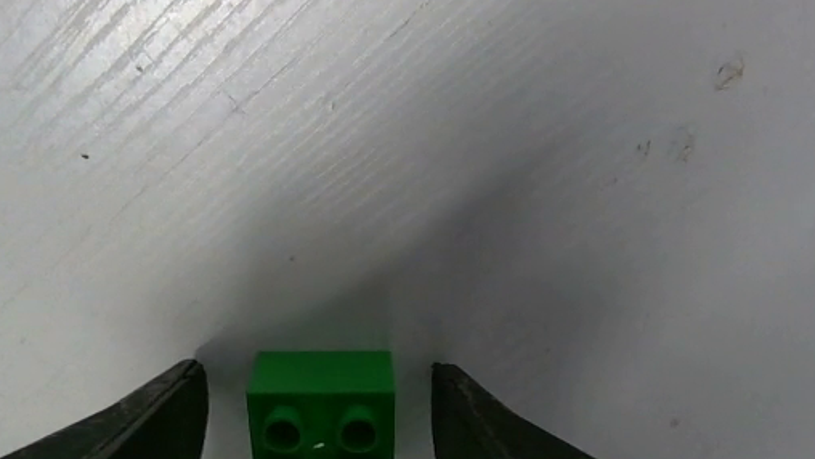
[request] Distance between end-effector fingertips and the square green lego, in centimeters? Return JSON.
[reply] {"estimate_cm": 1.6}
